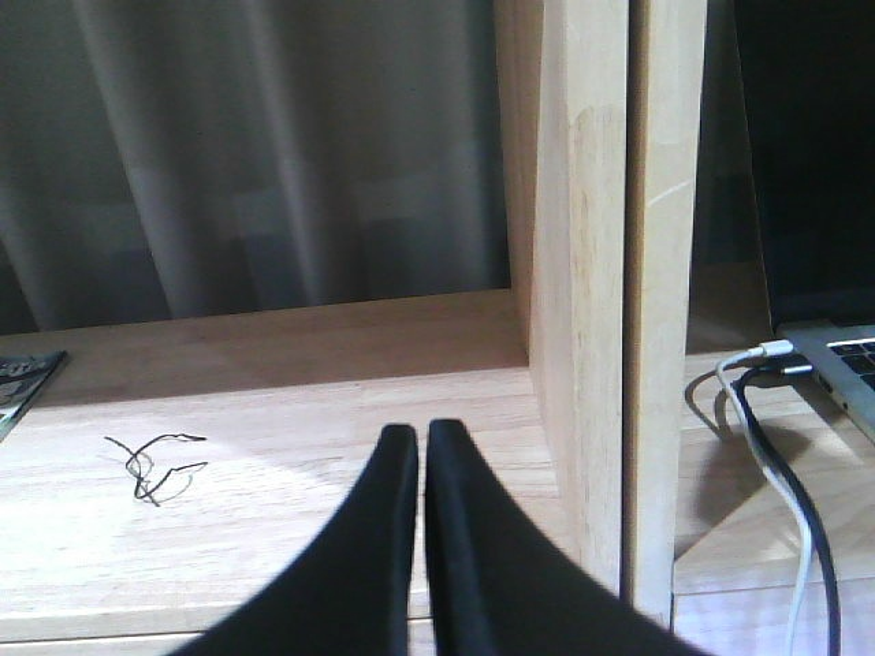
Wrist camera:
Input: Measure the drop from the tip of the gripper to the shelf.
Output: 16.6 cm
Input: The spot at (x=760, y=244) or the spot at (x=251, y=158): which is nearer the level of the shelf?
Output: The spot at (x=760, y=244)
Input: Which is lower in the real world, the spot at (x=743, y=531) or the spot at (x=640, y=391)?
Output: The spot at (x=743, y=531)
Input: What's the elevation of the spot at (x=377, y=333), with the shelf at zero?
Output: 0.0 cm
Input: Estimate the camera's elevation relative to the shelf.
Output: 24.5 cm
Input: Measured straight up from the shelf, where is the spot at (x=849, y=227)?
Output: 6.8 cm
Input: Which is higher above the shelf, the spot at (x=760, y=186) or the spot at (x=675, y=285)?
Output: The spot at (x=675, y=285)
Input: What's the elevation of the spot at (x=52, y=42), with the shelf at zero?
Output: 22.5 cm
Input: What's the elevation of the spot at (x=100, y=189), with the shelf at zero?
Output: 9.8 cm
